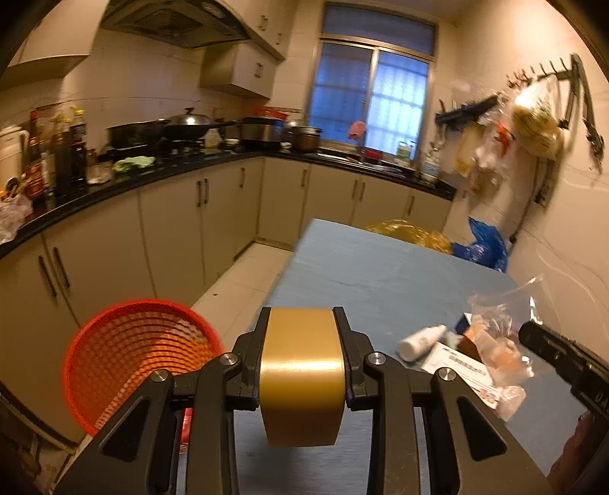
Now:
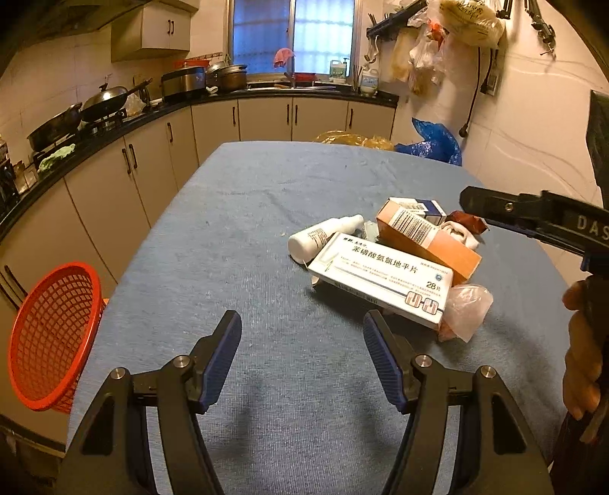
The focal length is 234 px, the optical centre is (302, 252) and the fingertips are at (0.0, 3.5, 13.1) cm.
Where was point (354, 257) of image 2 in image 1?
[452, 365]
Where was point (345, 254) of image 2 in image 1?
[445, 361]
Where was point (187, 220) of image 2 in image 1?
[302, 300]
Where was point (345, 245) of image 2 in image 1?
[444, 353]
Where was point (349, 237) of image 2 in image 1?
[445, 347]
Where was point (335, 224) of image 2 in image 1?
[431, 332]
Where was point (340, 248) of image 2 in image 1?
[441, 356]
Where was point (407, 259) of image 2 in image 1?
[481, 367]
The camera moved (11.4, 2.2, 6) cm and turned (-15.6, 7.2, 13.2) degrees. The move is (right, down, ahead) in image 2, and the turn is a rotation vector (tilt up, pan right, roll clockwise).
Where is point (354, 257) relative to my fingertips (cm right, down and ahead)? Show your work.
Match in image 1: (452, 365)
Lens distortion: too large to triangulate
Depth ≈ 18.4 cm
Right of the camera = (x - centre x) · depth / focal length = (354 - 302) · 18.4 / 234 = 4.1 cm
Down from the camera = (y - centre y) · depth / focal length = (257 - 252) · 18.4 / 234 = 0.4 cm
From the fingertips = (right, down, depth) - fingertips = (4.1, 0.4, 18.4) - (0.0, 3.5, 13.1) = (4.1, -3.1, 5.3) cm
Would the fingertips close on that exact spot? no
